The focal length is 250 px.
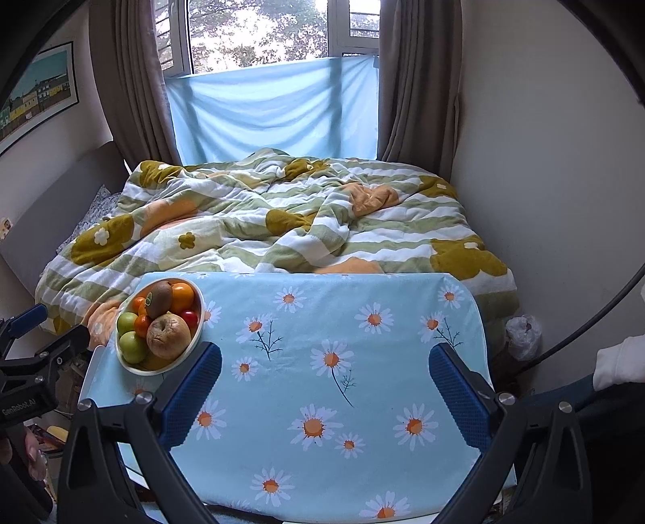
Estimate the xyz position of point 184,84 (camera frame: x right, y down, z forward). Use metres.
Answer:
(-0.864, -1.193, 1.014)

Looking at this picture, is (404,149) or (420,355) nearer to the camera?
(420,355)

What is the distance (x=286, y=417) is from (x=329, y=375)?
0.085 m

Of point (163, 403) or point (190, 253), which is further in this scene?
point (190, 253)

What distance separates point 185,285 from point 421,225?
77.5cm

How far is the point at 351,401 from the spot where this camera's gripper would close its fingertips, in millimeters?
223

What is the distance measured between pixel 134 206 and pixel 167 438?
48.64 inches

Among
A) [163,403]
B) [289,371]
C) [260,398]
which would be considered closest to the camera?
[163,403]

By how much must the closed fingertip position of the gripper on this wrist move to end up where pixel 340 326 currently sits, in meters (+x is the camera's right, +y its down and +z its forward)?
(0.027, 0.044, 0.257)

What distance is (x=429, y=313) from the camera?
394 mm

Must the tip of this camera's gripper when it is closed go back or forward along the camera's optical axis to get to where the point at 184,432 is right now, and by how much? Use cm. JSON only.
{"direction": "back", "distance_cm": 6.2}

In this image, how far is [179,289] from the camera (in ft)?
1.215

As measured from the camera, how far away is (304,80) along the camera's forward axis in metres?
1.103

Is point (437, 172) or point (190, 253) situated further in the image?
point (437, 172)

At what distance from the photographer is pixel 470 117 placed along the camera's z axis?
2.891 ft

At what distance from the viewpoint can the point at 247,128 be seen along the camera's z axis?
130.9 cm

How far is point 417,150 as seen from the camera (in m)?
1.258

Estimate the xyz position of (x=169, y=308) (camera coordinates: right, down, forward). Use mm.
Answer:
(-244, 52, 338)

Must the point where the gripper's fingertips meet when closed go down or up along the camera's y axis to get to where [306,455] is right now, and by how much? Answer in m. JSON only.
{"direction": "down", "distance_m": 0.192}

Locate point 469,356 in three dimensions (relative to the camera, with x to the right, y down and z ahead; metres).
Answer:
(0.228, 0.127, 0.324)

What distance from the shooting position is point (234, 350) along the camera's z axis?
357 millimetres

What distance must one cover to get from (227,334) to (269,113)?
4.586 ft

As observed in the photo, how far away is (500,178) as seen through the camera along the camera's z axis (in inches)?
30.48

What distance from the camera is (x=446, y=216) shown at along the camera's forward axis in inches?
32.55

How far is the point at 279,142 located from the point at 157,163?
0.764 meters

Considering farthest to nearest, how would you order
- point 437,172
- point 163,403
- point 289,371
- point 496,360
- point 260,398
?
point 437,172, point 496,360, point 289,371, point 260,398, point 163,403

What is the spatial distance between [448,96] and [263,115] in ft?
3.573
